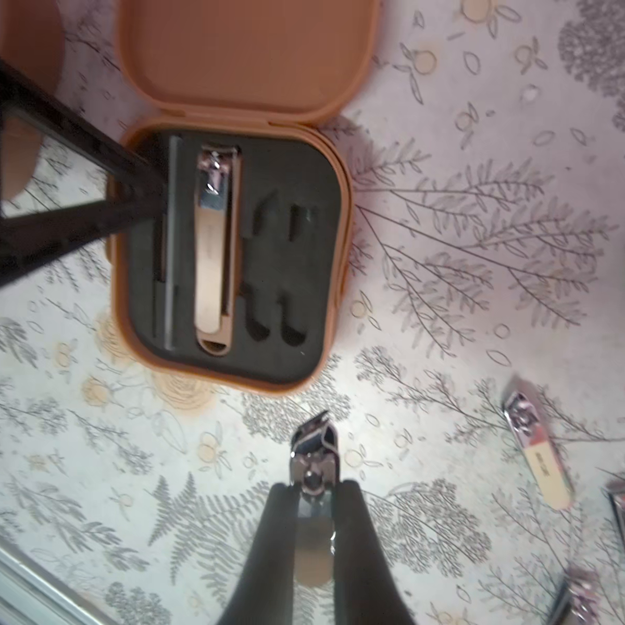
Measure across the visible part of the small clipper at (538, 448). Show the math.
Physical size ≈ 6.0 cm
Opposite edges: (511, 382), (564, 508)
Apparent size = √((564 − 511)² + (508 − 382)²) = 137 px
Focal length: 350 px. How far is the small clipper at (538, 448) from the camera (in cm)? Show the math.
Depth = focal length × physical size ÷ apparent size = 350 × 6.0 ÷ 137 = 15.3 cm
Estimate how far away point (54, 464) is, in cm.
22.1
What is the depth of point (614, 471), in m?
0.155
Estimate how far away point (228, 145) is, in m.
0.148
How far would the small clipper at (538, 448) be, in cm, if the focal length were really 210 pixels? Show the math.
Depth = focal length × physical size ÷ apparent size = 210 × 6.0 ÷ 137 = 9.2 cm
